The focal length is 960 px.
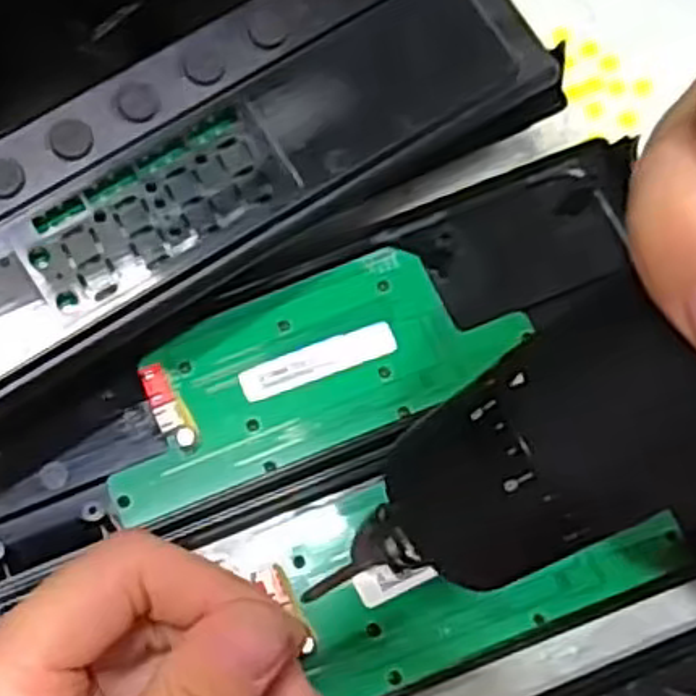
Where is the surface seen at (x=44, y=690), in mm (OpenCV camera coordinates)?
(-59, 66, 176)

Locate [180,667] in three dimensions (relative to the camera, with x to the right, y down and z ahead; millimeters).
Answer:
(-34, 65, 189)

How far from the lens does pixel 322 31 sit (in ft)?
0.92

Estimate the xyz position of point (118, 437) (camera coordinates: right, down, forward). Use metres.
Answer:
(-0.072, 0.028, 0.293)

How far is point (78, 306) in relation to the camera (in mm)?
250

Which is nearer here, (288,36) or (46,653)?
(46,653)

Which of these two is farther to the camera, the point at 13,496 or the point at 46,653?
the point at 13,496

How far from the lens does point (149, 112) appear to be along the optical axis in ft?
0.87

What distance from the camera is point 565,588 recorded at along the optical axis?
28.1cm

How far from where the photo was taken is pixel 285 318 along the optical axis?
0.991ft

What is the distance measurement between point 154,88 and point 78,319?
0.07 metres

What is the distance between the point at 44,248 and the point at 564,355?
0.15 meters

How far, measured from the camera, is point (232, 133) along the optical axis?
0.27 m

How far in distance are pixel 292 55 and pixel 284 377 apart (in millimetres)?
94

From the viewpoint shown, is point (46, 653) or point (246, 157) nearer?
point (46, 653)

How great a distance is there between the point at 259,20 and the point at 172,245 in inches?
2.89

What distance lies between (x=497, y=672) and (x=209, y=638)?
122mm

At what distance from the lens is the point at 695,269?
0.428 ft

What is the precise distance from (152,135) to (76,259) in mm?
42

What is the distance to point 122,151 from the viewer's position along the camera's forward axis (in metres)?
0.26

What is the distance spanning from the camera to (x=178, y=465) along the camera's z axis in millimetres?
284
